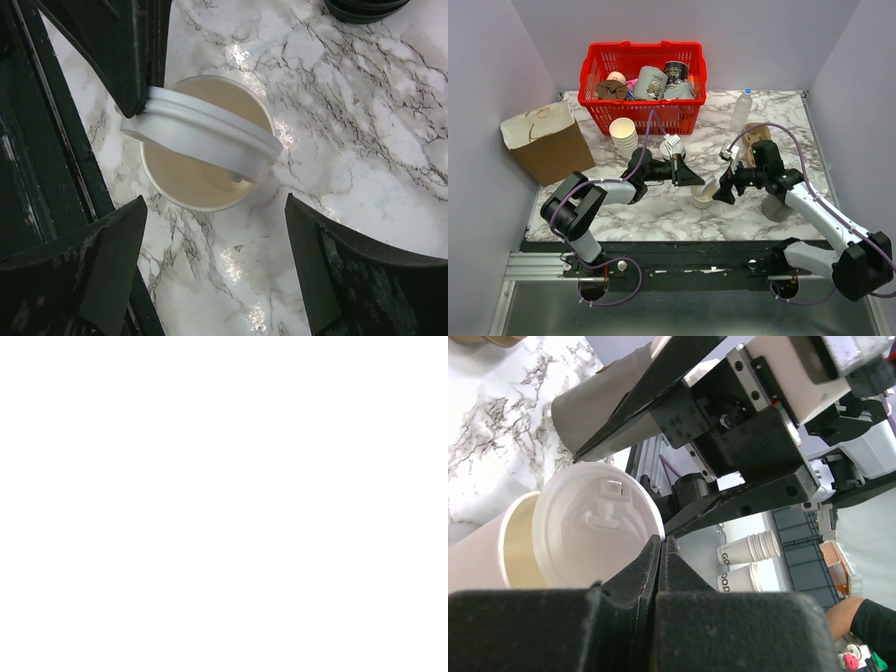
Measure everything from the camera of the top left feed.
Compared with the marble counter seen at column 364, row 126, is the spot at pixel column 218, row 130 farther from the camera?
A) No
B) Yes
A

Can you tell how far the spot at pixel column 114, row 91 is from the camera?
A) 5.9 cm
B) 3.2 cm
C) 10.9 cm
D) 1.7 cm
C

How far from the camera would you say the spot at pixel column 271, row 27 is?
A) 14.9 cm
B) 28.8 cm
B

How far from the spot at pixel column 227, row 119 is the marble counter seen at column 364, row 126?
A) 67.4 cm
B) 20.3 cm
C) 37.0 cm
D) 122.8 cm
B

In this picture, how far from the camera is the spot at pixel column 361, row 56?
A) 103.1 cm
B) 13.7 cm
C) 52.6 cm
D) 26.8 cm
D

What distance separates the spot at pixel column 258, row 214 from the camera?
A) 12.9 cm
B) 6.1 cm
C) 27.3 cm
C

